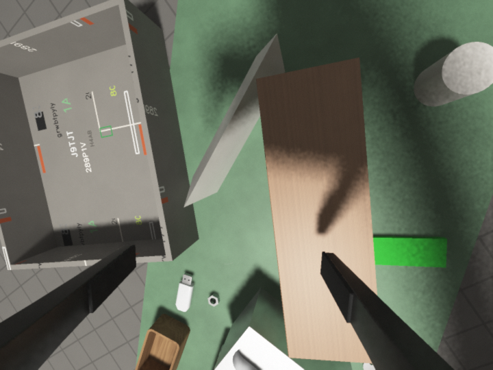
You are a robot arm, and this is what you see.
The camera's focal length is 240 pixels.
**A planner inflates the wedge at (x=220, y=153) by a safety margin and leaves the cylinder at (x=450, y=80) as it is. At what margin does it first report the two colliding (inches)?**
Approximately 4.9 inches.

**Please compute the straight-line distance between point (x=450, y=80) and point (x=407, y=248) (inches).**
Approximately 6.1 inches.

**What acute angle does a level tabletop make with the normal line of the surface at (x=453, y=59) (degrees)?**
Approximately 90°.

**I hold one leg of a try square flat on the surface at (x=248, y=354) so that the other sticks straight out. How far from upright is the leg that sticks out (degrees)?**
Approximately 0°.

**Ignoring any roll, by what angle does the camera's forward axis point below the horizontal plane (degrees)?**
Approximately 75°.

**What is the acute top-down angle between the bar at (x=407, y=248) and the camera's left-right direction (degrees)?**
Approximately 3°.

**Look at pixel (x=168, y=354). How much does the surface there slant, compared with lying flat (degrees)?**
Approximately 0°.

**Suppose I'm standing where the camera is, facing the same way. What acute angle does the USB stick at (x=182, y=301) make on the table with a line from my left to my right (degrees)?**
Approximately 78°.

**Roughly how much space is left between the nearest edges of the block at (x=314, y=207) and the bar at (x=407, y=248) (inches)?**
Approximately 0.3 inches.

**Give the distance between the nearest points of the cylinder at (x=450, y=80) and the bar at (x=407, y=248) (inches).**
Approximately 5.0 inches.

